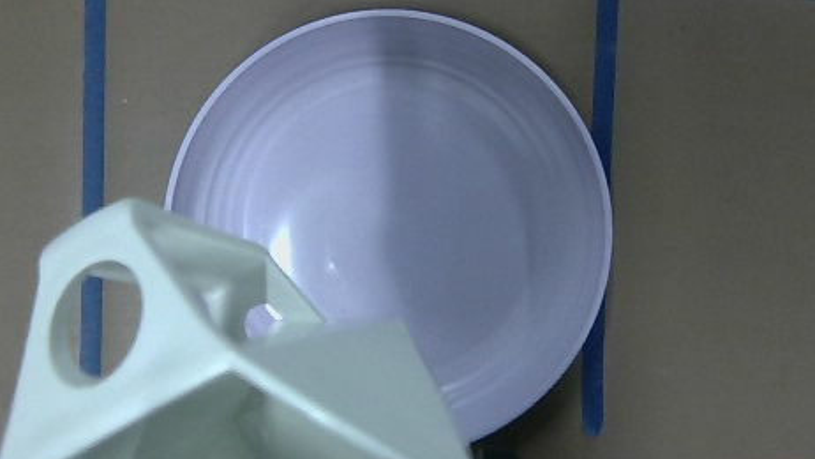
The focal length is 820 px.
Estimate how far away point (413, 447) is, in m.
0.139
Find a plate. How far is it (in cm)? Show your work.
Position in the image: (411, 168)
Edge pixels: (251, 58), (592, 321)
Apparent span = √((592 - 251)² + (321 - 58)²) = 431 px
Actual span ≈ 19.2 cm
Depth = focal length × actual span / apparent span = 820 × 19.2 / 431 = 36.5 cm
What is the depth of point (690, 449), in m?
0.398
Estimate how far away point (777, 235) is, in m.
0.393
